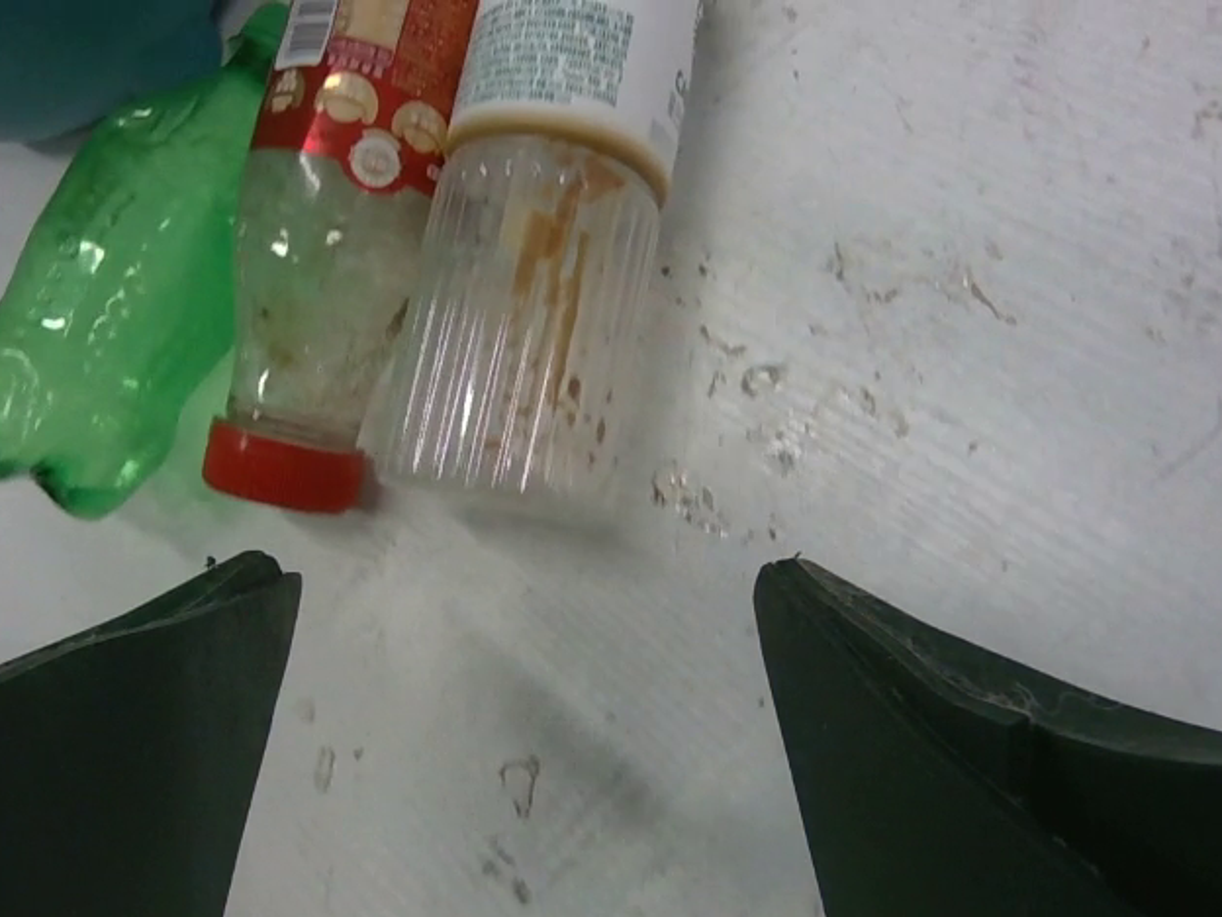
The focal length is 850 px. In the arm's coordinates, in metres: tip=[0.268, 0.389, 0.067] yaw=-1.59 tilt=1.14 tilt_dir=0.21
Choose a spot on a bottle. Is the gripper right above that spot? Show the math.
Bottle: at (65, 381)
Spot straight below the gripper: (635, 593)
Error right in the picture ≈ -0.136 m
Error up in the picture ≈ 0.054 m
Picture right, in the arm's axes = (cos(yaw), sin(yaw)) = (cos(-1.59), sin(-1.59)) = (-0.019, -1.000)
Picture up, in the arm's axes = (-sin(yaw), cos(yaw)) = (1.000, -0.019)
Move = error right × picture right + error up × picture up = -0.136 × (-0.019, -1.000) + 0.054 × (1.000, -0.019) = (0.057, 0.135) m
Goal = tip + move = (0.268, 0.389) + (0.057, 0.135) = (0.325, 0.524) m
Distance to move = √(0.057² + 0.135²) = 0.147 m
Lined up (within 0.02 m)? 0.147 ≥ 0.02, so no
